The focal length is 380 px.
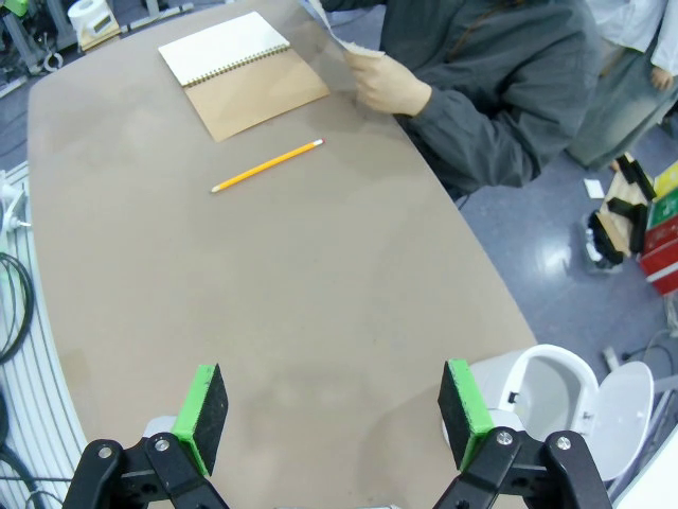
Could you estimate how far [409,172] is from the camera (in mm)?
558

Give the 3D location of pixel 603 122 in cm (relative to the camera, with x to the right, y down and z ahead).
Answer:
(131.3, -70.9, 150.2)

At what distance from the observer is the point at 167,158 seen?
1.691 ft

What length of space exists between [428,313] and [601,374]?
1.544 metres

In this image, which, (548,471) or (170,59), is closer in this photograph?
(548,471)

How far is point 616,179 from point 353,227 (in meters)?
2.164

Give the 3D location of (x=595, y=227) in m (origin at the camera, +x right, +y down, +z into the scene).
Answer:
(1.253, -0.184, 1.584)

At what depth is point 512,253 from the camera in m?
1.589

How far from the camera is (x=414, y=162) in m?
0.565

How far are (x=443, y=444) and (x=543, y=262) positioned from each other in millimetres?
1443

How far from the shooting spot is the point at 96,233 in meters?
0.463

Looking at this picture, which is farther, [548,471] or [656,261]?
[656,261]

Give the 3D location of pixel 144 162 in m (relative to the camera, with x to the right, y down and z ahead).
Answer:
(-0.290, -0.152, 0.509)

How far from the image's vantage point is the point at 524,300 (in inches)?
59.95

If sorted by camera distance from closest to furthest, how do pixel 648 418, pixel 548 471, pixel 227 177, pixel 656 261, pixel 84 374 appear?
pixel 548 471
pixel 648 418
pixel 84 374
pixel 227 177
pixel 656 261

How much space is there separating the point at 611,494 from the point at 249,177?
1974 mm

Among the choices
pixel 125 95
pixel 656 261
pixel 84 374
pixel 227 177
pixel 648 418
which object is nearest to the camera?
pixel 648 418

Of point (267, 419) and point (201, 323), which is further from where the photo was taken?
point (201, 323)

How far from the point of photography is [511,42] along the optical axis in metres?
0.464

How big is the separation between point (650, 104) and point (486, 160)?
58.71 inches

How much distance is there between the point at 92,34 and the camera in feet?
4.196

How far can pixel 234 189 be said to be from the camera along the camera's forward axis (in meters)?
0.512

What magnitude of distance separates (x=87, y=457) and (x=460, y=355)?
17.99 inches
